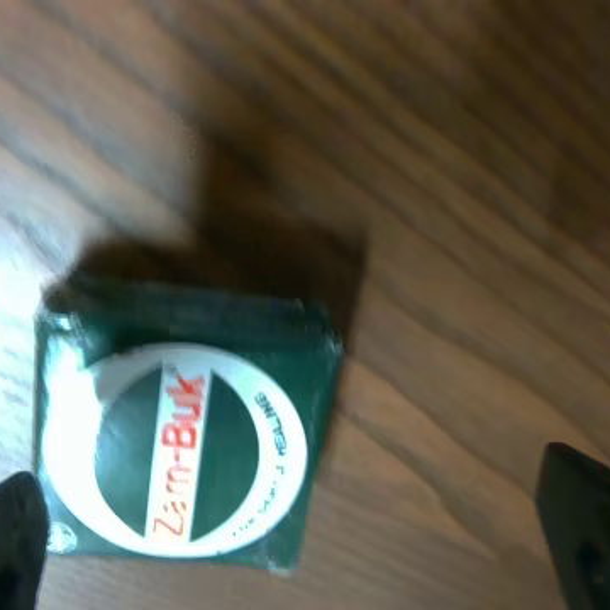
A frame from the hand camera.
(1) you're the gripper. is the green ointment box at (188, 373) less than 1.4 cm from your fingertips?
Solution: no
